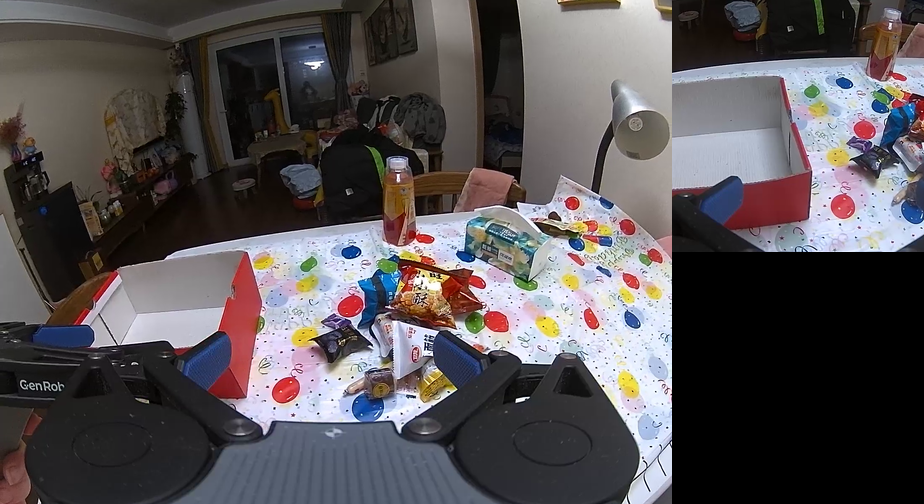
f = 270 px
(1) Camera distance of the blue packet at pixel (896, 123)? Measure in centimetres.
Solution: 44.0
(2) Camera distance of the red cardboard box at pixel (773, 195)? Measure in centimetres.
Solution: 29.8
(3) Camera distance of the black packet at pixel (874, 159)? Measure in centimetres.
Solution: 41.0
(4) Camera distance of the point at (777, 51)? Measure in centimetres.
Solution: 212.1
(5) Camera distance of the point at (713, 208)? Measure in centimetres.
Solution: 10.3
